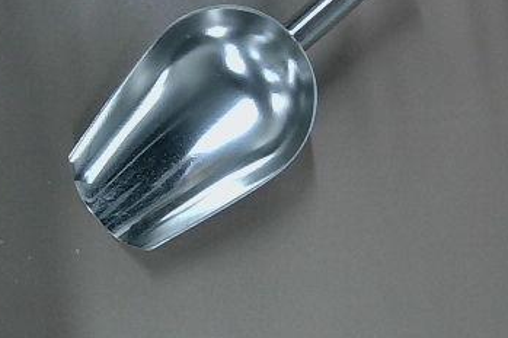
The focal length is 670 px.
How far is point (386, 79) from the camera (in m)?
0.39
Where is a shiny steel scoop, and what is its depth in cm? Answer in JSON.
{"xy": [208, 115], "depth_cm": 36.4}
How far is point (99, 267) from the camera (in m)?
0.38
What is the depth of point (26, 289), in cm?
38.2
